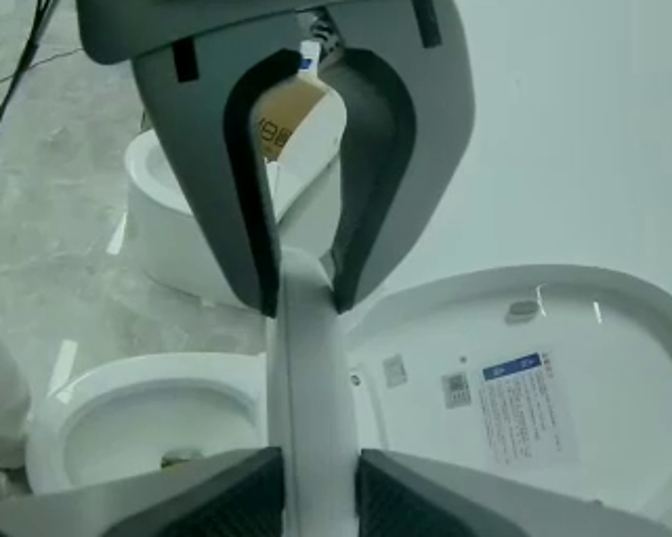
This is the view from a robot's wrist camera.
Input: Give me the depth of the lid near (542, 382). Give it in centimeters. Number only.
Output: 34.8
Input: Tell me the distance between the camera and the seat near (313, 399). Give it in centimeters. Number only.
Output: 11.2
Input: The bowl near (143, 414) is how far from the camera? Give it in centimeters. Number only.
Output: 51.7
